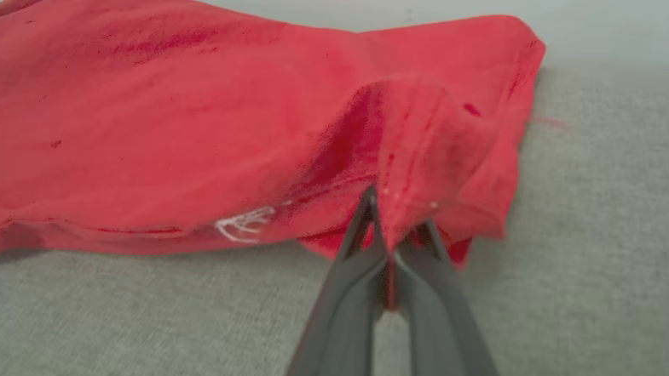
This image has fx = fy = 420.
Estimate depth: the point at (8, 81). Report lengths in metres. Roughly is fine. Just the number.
0.27
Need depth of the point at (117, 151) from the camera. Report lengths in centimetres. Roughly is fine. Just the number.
22
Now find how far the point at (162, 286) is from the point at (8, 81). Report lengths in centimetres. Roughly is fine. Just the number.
20
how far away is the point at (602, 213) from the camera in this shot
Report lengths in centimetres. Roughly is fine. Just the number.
16
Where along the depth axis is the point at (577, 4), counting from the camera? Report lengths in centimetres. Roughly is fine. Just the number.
31
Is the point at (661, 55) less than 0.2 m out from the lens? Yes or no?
No.
